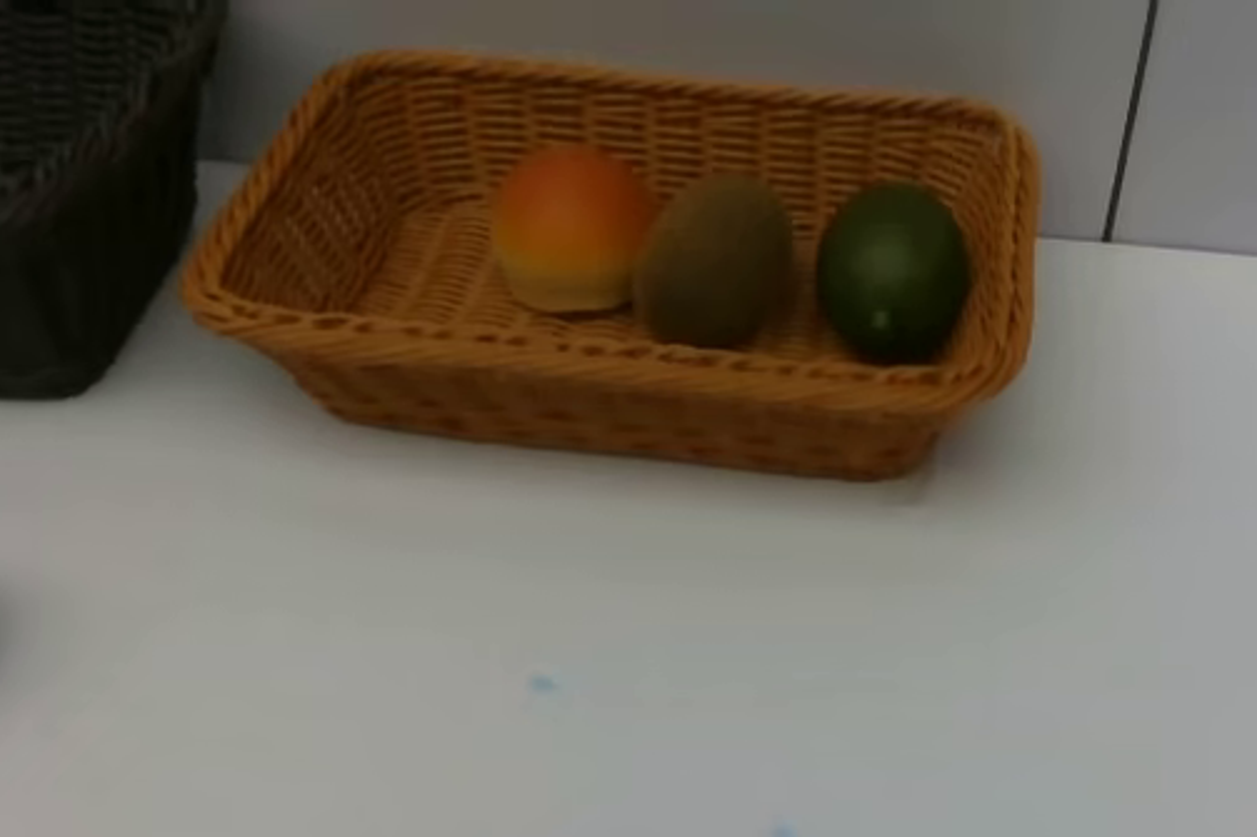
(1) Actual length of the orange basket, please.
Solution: 29.2 centimetres
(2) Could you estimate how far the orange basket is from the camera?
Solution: 52.6 centimetres
